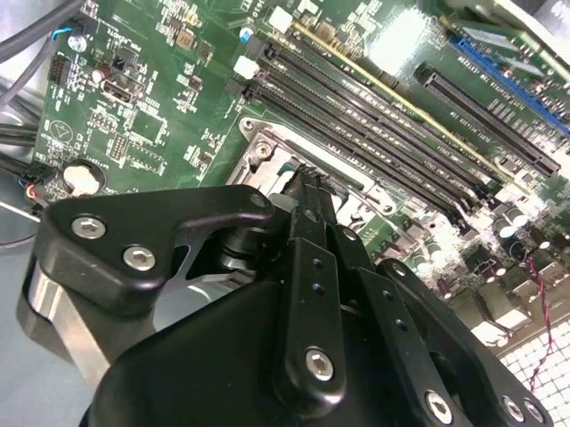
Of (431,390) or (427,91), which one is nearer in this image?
(431,390)

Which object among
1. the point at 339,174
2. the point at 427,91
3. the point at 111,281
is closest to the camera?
the point at 111,281

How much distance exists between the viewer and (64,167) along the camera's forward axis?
203 millimetres

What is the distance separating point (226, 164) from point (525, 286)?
0.198 metres

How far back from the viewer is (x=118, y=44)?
0.164 meters

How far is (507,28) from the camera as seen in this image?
0.099m

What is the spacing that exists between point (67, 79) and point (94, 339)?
161mm

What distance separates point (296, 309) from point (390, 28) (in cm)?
13.8

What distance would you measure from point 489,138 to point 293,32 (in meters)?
0.114

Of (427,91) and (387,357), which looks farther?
(427,91)

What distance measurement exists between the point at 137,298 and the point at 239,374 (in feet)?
0.079

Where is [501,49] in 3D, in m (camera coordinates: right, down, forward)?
(0.073, -0.055, 0.117)

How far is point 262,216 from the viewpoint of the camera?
4.18 inches

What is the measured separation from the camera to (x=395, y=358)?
7.2cm

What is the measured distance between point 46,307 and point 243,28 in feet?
0.428

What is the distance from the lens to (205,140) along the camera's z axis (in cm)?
19.0

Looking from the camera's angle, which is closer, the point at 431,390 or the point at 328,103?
the point at 431,390

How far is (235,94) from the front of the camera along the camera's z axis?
156 millimetres

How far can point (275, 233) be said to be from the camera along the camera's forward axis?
0.113 metres

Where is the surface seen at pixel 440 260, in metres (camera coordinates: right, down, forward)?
(0.101, 0.031, 0.226)

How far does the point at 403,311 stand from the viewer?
0.292ft

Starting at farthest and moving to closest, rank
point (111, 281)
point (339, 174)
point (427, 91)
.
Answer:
point (339, 174) → point (427, 91) → point (111, 281)

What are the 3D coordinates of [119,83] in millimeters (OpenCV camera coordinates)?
(-77, -61, 166)
